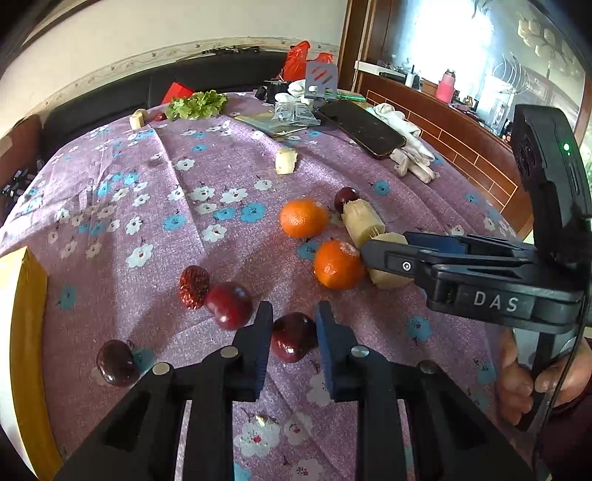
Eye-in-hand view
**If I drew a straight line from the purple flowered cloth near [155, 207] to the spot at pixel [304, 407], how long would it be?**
20.8 cm

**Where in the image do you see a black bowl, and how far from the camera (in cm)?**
I don't see any black bowl in this image.

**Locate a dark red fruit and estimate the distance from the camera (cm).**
[293, 339], 11.2 cm

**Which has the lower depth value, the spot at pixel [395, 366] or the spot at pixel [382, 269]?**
the spot at pixel [395, 366]

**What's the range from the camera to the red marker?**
I don't see a red marker.

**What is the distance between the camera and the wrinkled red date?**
13.2 cm

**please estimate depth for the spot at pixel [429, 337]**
13.5 cm

